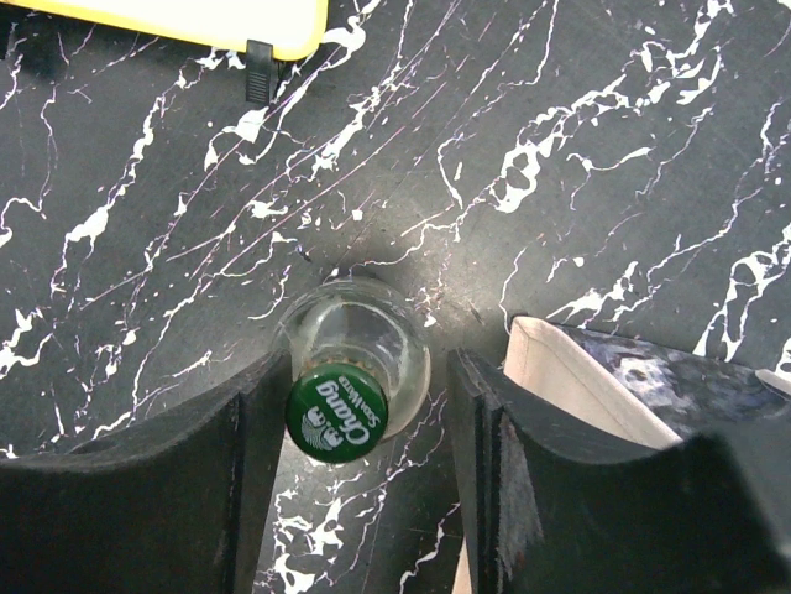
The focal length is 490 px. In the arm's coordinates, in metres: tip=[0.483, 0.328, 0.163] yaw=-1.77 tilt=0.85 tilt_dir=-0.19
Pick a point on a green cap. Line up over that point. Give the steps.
Green cap: pixel (336, 417)
Going straight down, the gripper lands at: (370, 356)
Offset right in the picture ≈ -0.008 m
Offset up in the picture ≈ -0.012 m
Picture right, in the arm's axes = (cos(yaw), sin(yaw)) = (cos(-1.77), sin(-1.77)) = (-0.198, -0.980)
Picture up, in the arm's axes = (-sin(yaw), cos(yaw)) = (0.980, -0.198)
Move = offset right × picture right + offset up × picture up = -0.008 × (-0.198, -0.980) + (-0.012) × (0.980, -0.198) = (-0.010, 0.010) m
Target = tip + move = (0.483, 0.328) + (-0.010, 0.010) = (0.473, 0.338) m
Distance to move = √((-0.010)² + 0.010²) = 0.014 m
Lined up before the move (within 0.02 m)? 0.014 < 0.02, so yes
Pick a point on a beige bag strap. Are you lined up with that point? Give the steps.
Beige bag strap: pixel (569, 384)
Going straight down, the gripper lands at: (370, 356)
Offset right in the picture ≈ 0.094 m
Offset up in the picture ≈ -0.025 m
Picture right, in the arm's axes = (cos(yaw), sin(yaw)) = (cos(-1.77), sin(-1.77)) = (-0.198, -0.980)
Picture up, in the arm's axes = (-sin(yaw), cos(yaw)) = (0.980, -0.198)
Move = offset right × picture right + offset up × picture up = 0.094 × (-0.198, -0.980) + (-0.025) × (0.980, -0.198) = (-0.043, -0.087) m
Target = tip + move = (0.483, 0.328) + (-0.043, -0.087) = (0.440, 0.241) m
Distance to move = √((-0.043)² + (-0.087)²) = 0.097 m
Lined up (within 0.02 m)? 0.097 ≥ 0.02, so no
